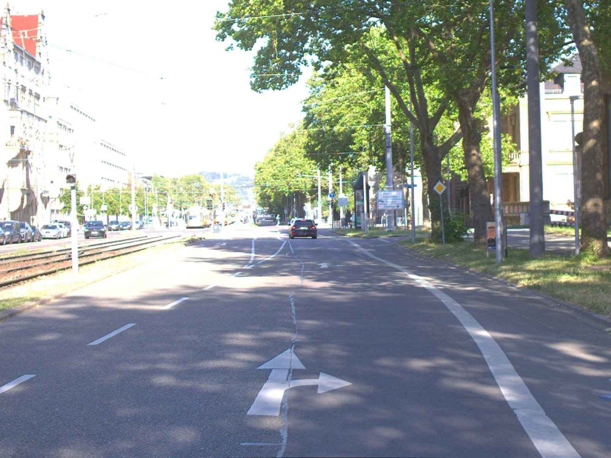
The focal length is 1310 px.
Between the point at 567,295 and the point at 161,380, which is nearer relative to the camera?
the point at 161,380

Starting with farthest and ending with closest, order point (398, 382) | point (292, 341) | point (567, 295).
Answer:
point (567, 295) → point (292, 341) → point (398, 382)

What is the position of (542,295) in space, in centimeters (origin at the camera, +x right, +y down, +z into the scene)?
(484, 135, 2669)

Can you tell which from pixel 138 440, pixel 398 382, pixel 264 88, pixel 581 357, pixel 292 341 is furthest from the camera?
pixel 264 88

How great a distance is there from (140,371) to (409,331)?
5689 mm

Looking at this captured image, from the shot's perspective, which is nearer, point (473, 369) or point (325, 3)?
point (473, 369)

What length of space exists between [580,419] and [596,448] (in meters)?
1.45

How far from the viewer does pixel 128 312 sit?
22.4 meters

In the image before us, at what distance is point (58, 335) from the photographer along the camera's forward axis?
1793 centimetres

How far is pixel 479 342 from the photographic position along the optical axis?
16864 millimetres

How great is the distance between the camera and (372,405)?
37.4 feet

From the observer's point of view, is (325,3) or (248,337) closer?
(248,337)

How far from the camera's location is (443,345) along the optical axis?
16428 mm

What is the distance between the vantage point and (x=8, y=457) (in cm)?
872

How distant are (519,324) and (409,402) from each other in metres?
8.48

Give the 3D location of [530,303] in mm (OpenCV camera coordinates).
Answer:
(4239, 1398, 24621)

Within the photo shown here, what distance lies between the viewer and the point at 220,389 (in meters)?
12.4

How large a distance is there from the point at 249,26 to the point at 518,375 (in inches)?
1477

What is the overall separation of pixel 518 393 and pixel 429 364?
7.71 feet

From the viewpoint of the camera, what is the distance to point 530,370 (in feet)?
46.0

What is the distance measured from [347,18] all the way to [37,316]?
92.5 feet

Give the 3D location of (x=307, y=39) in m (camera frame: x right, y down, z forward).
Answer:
(0.06, -7.26, 50.48)

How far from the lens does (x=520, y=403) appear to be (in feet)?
37.9
